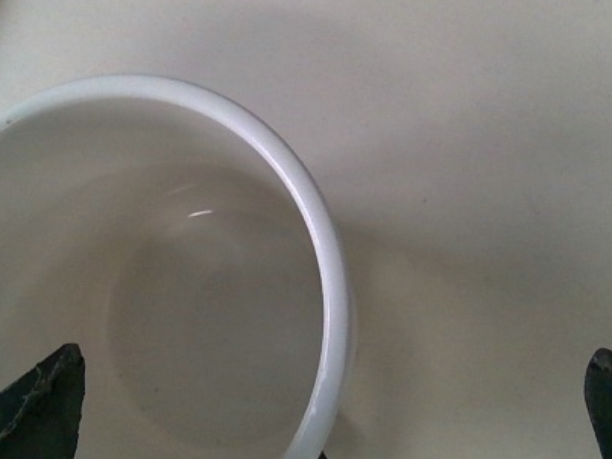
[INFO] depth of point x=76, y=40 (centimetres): 22.4
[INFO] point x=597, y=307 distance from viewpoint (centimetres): 17.8
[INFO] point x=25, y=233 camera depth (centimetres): 14.1
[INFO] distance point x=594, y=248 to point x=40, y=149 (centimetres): 15.5
